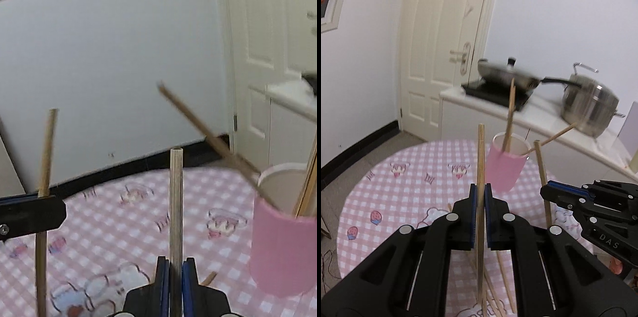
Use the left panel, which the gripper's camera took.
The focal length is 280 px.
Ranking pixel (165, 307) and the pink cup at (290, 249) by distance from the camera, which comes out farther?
It would be the pink cup at (290, 249).
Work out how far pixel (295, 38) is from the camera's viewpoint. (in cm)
I'd estimate 104.5 centimeters.
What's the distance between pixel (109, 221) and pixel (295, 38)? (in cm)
Roughly 110.5 centimeters in a straight line.
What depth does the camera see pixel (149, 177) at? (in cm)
The camera is 47.7 centimeters from pixel (149, 177).
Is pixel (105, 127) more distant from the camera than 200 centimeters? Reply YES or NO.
NO
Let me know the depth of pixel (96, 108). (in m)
Around 1.593 meters.
